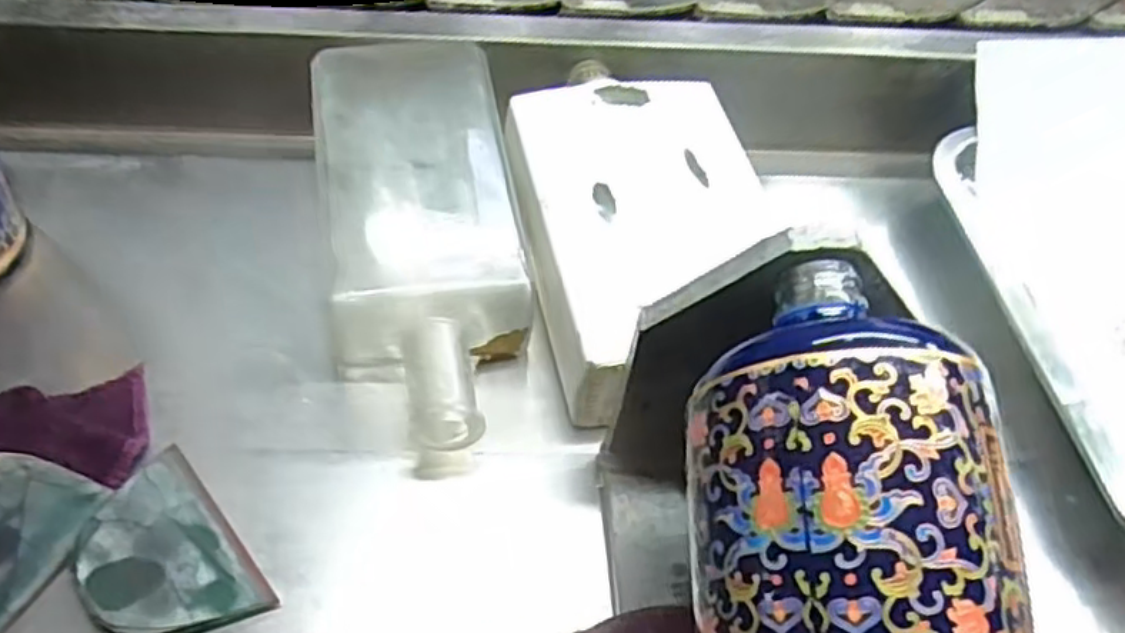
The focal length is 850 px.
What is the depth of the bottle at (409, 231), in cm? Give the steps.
Endpoints: (375, 46), (404, 377)
Real size ≈ 15.7 cm
Size in the image = sqrt((404 - 375)^2 + (377 - 46)^2) = 332 px
Depth = focal length * real size / size in the image = 850 * 15.7 / 332 = 40.2 cm
